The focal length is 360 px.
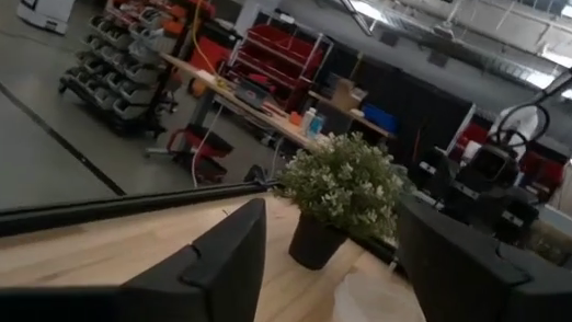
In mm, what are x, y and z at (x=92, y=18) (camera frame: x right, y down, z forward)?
(-1723, -1277, 3195)

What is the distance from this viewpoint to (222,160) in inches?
125.48

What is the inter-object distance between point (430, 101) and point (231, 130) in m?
2.548

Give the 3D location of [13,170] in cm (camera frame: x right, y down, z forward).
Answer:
(-144.0, 4.9, 192.0)

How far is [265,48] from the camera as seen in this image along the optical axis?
5.107 m

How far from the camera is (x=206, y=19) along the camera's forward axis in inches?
118.75

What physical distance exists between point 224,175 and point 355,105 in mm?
2258

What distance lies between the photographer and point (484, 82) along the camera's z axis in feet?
14.586

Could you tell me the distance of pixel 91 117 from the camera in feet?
10.121

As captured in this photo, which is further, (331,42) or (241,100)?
(331,42)

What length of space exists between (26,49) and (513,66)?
221.04 inches

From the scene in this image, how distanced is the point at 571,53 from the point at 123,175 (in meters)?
4.312

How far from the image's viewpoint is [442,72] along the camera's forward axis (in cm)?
460.2

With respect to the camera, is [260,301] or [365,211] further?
[365,211]

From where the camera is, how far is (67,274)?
1.106 ft

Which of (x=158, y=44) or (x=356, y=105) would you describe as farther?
(x=356, y=105)

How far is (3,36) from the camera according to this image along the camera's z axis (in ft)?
13.195

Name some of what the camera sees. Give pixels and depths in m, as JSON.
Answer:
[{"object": "potted plant", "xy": [339, 188], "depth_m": 0.511}]
